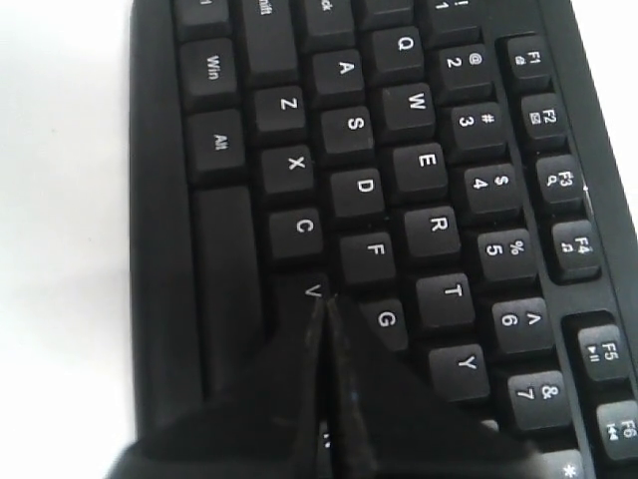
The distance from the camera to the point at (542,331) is 5 inches.
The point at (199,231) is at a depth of 5 inches.
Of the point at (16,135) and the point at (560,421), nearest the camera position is the point at (560,421).
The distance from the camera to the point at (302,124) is 6 inches.
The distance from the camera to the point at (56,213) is 6 inches.
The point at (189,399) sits 5 inches from the camera.
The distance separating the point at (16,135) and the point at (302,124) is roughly 4 inches.
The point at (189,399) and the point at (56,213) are 3 inches apart.
